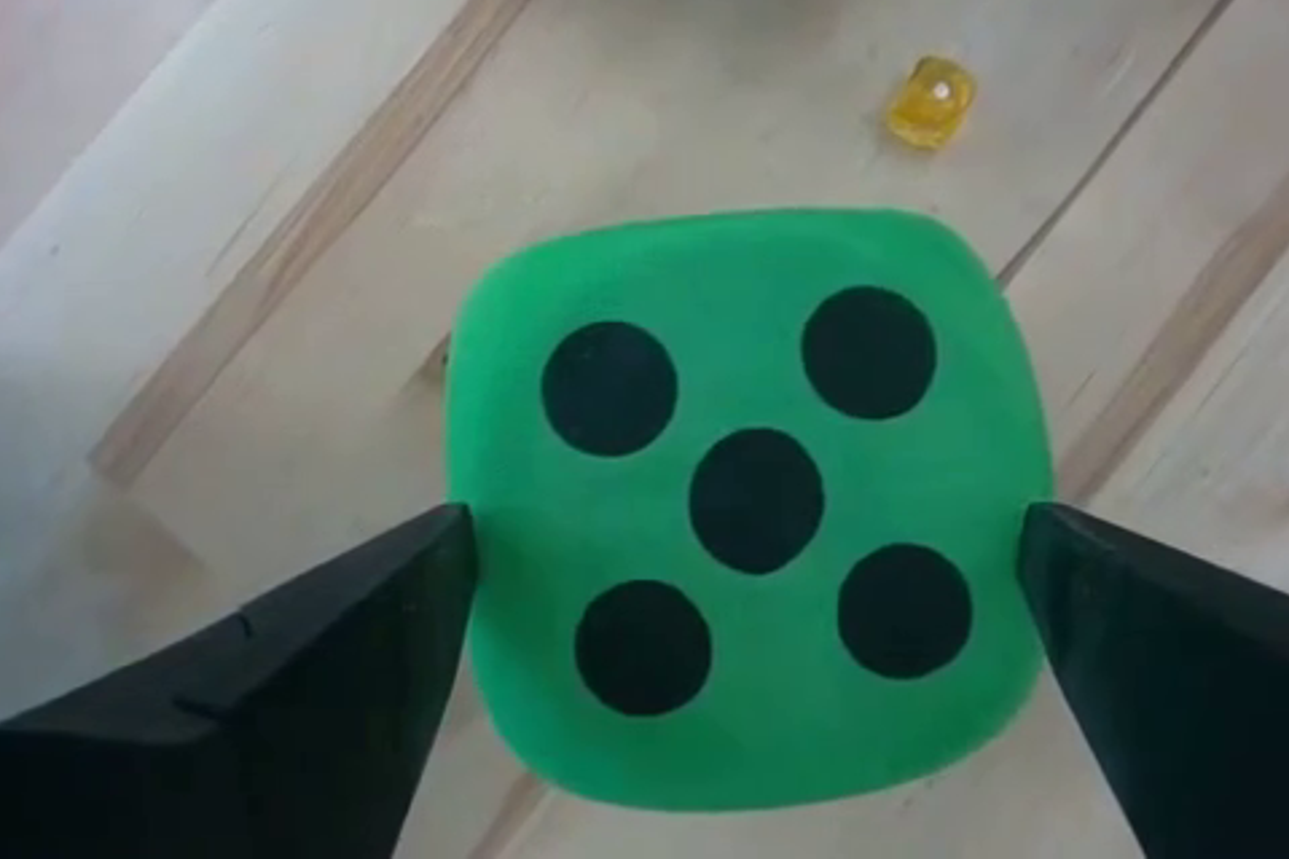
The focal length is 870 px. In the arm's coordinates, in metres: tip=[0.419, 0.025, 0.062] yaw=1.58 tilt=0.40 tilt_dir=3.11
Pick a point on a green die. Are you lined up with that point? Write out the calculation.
Green die: pixel (747, 444)
Where the gripper would land: (754, 534)
Gap right in the picture ≈ -0.001 m
Gap up in the picture ≈ 0.011 m
Picture right, in the arm's axes = (cos(yaw), sin(yaw)) = (cos(1.58), sin(1.58)) = (-0.009, 1.000)
Picture up, in the arm's axes = (-sin(yaw), cos(yaw)) = (-1.000, -0.009)
Move = gap right * picture right + gap up * picture up = -0.001 * (-0.009, 1.000) + 0.011 * (-1.000, -0.009) = (-0.011, -0.001) m
New position = tip + move = (0.419, 0.025) + (-0.011, -0.001) = (0.408, 0.024) m
Distance to move = sqrt((-0.011)^2 + (-0.001)^2) = 0.011 m
Lined up (within 0.02 m)? 0.011 < 0.02, so yes
